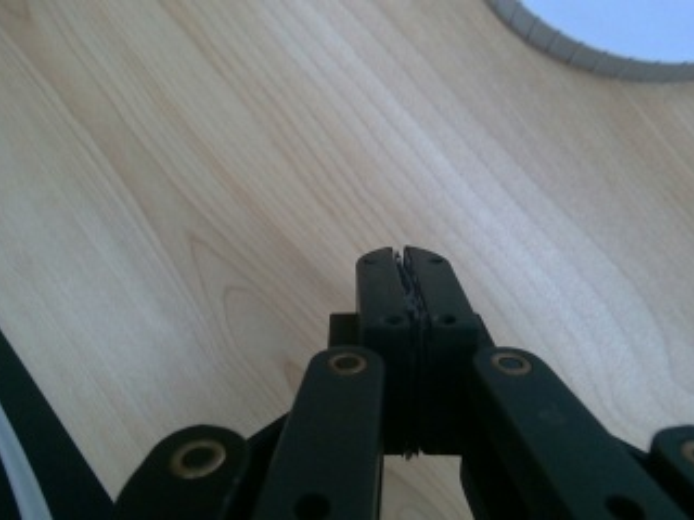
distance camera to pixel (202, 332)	210 mm
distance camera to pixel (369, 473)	51 mm
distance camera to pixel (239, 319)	208 mm
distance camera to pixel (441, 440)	82 mm
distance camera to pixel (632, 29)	186 mm
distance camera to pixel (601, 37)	186 mm
